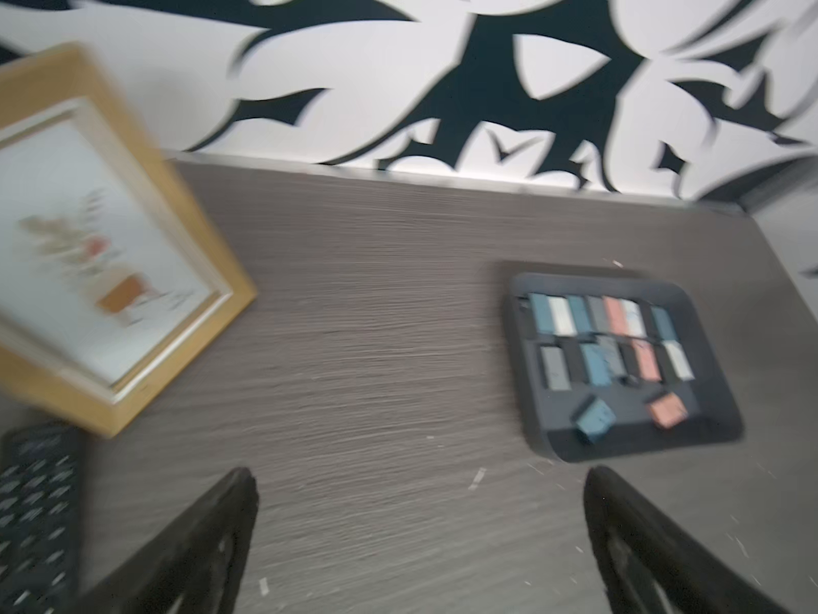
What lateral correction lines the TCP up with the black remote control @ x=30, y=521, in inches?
9.7 to the left
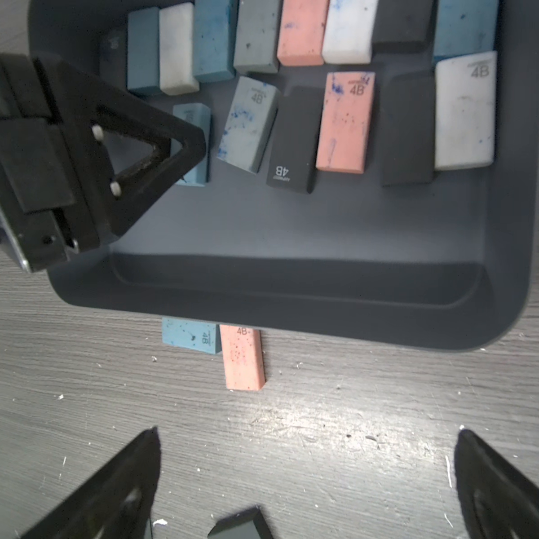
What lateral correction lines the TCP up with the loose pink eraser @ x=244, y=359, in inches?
1.8 to the left
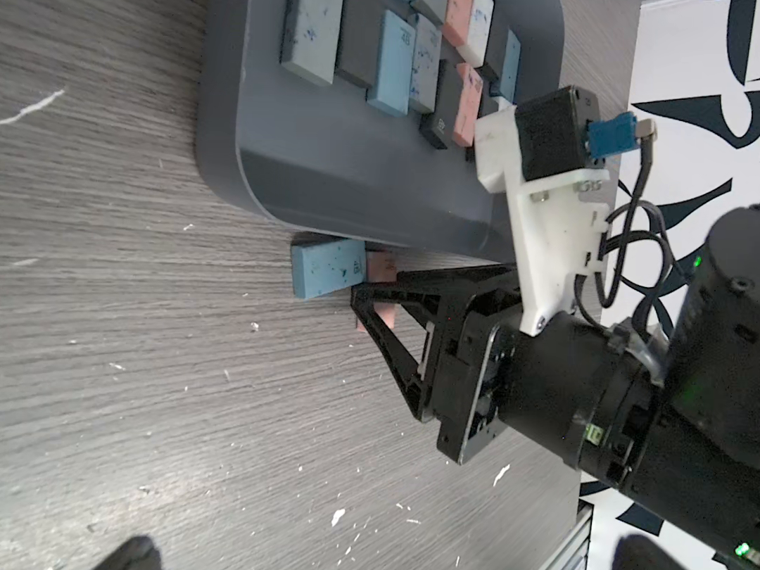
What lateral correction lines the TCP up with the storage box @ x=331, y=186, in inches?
0.9 to the left
